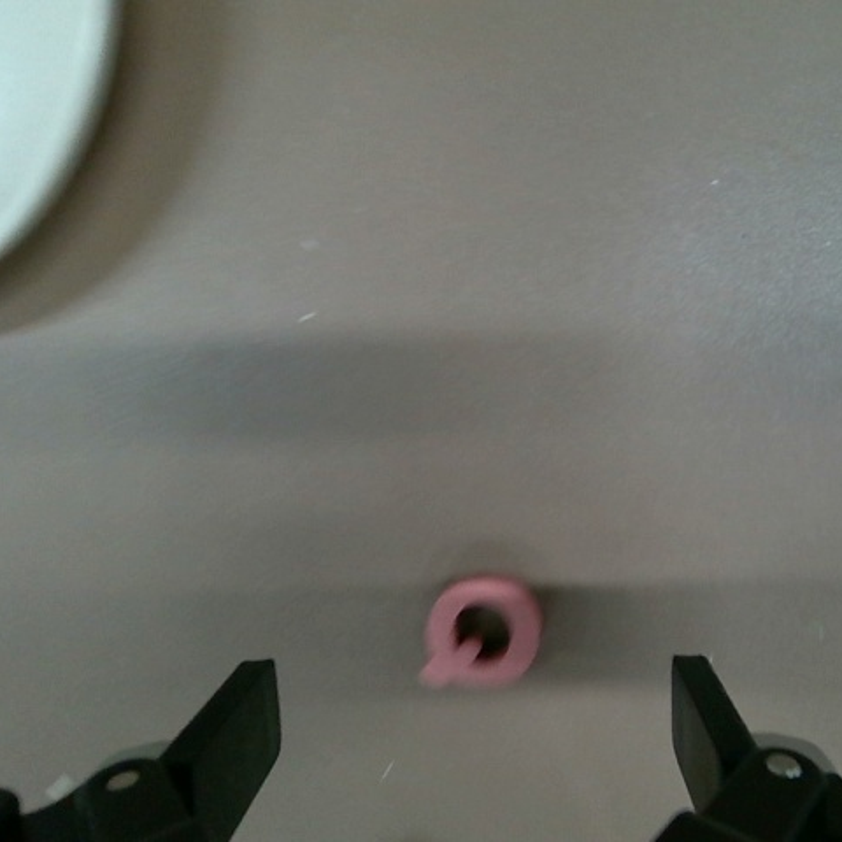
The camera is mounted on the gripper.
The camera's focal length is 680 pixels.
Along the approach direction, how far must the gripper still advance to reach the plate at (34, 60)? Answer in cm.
3.2 centimeters
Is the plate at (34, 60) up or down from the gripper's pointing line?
up
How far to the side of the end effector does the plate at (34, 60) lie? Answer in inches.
left 4.6 inches
